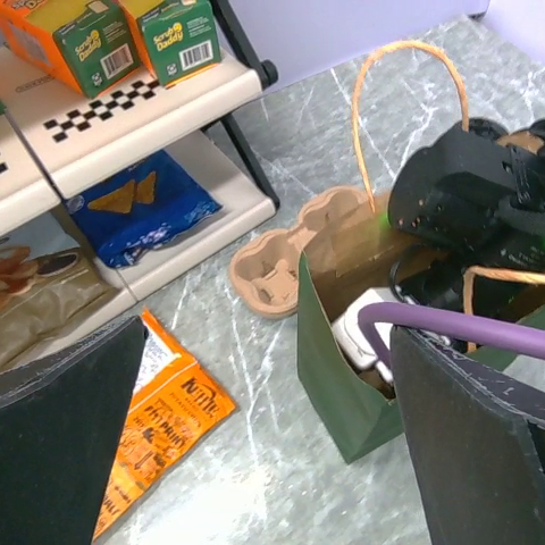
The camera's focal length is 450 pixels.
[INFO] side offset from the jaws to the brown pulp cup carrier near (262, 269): 2 cm to the left
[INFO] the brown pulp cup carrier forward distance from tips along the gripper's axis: 29 cm
